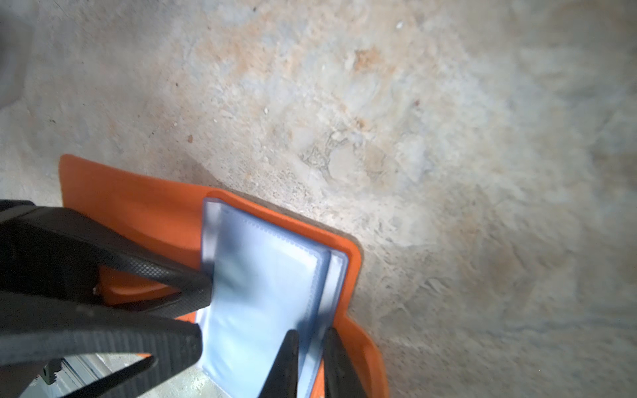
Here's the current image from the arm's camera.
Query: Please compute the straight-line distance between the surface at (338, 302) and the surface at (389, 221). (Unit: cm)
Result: 3.7 centimetres
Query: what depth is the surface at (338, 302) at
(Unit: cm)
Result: 9.1 centimetres
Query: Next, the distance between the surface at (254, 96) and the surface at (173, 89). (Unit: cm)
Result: 5.0 centimetres
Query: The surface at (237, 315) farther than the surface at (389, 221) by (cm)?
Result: 3.1 centimetres
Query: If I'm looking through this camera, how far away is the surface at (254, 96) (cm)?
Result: 9.4 centimetres
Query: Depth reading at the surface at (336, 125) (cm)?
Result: 8.2 centimetres
